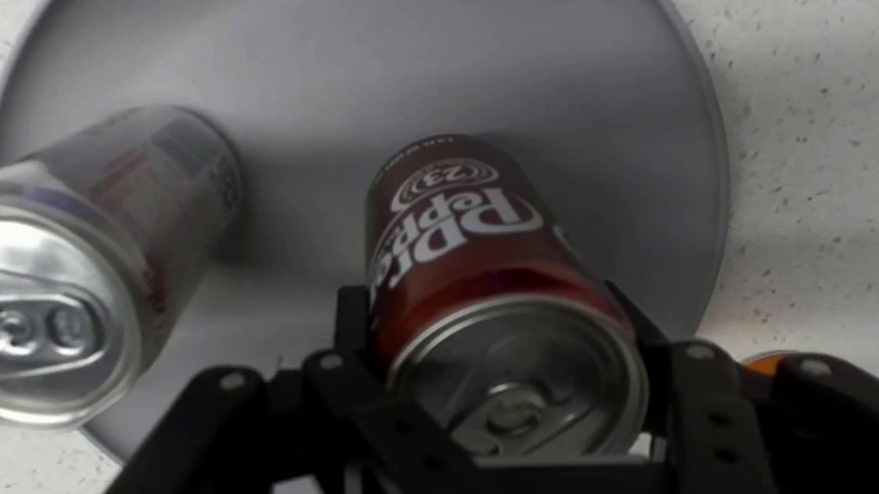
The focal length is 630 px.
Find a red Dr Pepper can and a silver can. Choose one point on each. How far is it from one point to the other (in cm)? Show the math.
Red Dr Pepper can: at (503, 337), depth ≈ 12.6 cm
Silver can: at (43, 274), depth ≈ 12.7 cm
Offset across the image ≈ 9.4 cm
Depth offset = 12.7 - 12.6 = 0.1 cm
Straight-line distance = √(offset across the image² + depth offset²) = √(9.4² + 0.1²) = 9.4 cm
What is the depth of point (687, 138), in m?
0.221
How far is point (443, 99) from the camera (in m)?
0.219
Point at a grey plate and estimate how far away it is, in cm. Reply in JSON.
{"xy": [342, 51], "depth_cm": 21.1}
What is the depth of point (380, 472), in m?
0.090
